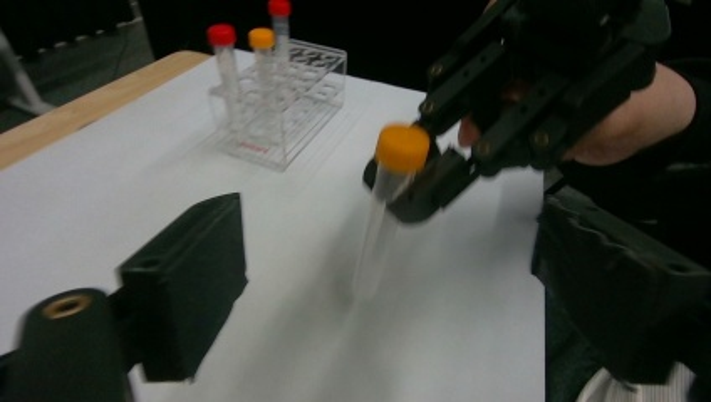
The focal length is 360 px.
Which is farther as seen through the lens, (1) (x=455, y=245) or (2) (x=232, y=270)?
(1) (x=455, y=245)

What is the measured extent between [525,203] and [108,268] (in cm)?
37.6

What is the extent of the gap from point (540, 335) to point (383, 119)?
0.30m

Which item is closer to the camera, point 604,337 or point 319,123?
point 604,337

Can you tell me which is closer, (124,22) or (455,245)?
(455,245)

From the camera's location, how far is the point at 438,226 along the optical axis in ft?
1.10

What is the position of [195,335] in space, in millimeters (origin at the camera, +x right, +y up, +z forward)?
(-34, -29, 77)

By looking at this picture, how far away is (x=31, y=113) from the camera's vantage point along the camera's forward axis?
4.750 ft

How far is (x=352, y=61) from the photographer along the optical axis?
0.94 meters

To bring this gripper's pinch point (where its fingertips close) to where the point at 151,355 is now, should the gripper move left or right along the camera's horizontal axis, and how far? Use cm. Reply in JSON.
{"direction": "left", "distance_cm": 5.1}

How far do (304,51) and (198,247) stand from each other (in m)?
0.41

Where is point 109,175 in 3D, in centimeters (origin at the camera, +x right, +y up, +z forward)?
(-23.9, 2.5, 35.3)

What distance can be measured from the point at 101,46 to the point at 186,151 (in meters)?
2.19

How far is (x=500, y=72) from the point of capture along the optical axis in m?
0.17

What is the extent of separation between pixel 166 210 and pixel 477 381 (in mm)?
285

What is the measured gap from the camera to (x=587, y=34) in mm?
150

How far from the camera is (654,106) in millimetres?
183

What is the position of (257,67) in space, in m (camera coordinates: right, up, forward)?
(-0.093, 0.128, 0.347)

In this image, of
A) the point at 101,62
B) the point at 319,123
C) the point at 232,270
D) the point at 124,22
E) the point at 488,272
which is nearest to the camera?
the point at 232,270

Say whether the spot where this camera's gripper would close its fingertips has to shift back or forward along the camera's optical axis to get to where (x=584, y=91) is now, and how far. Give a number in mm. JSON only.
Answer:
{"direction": "forward", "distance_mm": 28}

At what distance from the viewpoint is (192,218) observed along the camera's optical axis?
8.5 cm

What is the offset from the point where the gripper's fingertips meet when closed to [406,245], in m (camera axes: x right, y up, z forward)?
(0.035, -0.032, 0.203)

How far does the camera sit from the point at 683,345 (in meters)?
0.06

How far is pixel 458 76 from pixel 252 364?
0.21 meters

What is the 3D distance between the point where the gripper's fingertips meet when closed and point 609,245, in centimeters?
5.8

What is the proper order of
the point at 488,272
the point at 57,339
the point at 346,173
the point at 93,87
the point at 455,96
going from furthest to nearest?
1. the point at 93,87
2. the point at 346,173
3. the point at 488,272
4. the point at 455,96
5. the point at 57,339

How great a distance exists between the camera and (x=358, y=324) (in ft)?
0.85
